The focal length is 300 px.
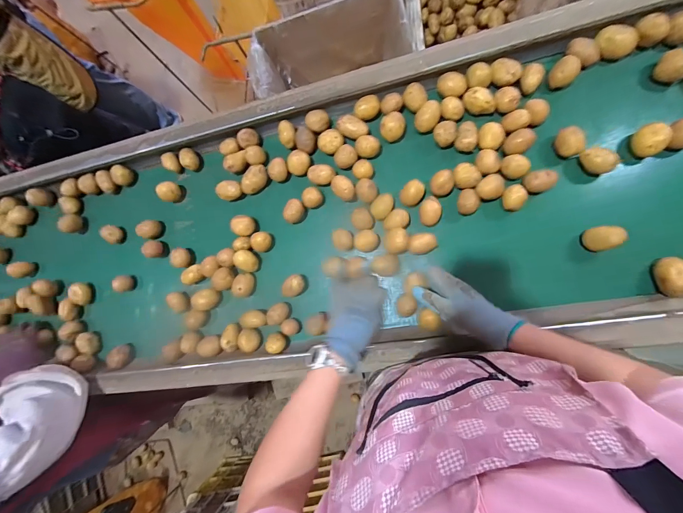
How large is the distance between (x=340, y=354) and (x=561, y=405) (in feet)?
1.03

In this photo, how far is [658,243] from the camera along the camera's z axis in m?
0.49

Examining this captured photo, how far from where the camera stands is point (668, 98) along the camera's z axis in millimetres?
531

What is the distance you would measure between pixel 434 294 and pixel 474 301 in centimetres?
5.9

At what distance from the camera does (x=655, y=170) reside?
0.51 metres

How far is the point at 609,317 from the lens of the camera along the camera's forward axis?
19.83 inches

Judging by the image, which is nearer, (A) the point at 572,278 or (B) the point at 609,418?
(B) the point at 609,418

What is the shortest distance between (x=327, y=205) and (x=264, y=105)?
0.26 meters

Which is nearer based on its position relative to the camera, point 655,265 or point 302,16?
point 655,265

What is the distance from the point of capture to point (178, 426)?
196.9cm

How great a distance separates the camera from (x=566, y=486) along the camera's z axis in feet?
0.63

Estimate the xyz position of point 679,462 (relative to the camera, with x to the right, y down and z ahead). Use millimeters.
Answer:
(214, 131, 188)

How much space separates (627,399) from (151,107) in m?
2.08

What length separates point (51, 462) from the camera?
62.3cm

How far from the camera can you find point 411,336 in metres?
0.56

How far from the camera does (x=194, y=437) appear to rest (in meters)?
1.93

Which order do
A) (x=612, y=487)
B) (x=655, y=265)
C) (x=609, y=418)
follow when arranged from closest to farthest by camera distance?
(x=612, y=487) → (x=609, y=418) → (x=655, y=265)

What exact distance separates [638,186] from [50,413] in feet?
3.96

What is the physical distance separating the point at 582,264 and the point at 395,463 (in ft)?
1.60

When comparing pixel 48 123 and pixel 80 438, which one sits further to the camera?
pixel 48 123

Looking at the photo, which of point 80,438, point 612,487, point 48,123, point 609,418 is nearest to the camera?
point 612,487

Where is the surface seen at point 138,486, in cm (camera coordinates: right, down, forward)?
(-137.8, 155.5, 200.4)

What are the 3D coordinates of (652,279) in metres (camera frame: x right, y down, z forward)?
(0.521, 0.038, 0.495)
